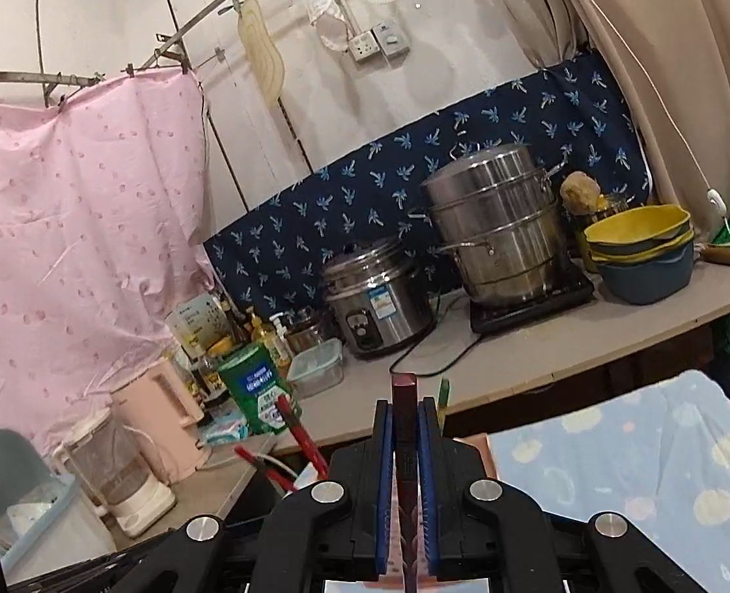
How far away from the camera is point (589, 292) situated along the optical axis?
74.8cm

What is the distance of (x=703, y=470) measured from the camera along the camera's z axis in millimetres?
294

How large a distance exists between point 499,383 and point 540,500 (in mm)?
276

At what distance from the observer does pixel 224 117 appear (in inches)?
52.40

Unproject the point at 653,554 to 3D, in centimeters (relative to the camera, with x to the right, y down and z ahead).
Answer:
(4.9, 4.5, 4.5)

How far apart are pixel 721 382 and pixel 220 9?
1.885 metres

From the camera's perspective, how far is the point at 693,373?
0.458m

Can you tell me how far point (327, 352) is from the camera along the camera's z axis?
3.370ft

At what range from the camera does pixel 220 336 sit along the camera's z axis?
1.320 m

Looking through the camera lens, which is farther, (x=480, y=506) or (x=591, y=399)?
(x=591, y=399)

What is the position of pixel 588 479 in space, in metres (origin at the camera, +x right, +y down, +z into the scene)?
(0.260, 0.217, 0.388)

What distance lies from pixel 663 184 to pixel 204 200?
1.493m

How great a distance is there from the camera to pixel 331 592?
386mm

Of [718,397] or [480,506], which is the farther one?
[718,397]

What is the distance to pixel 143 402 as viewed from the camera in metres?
0.731

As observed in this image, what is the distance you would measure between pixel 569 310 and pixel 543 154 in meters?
0.512

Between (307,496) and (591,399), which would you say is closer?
(307,496)

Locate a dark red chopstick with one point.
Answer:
[406, 527]
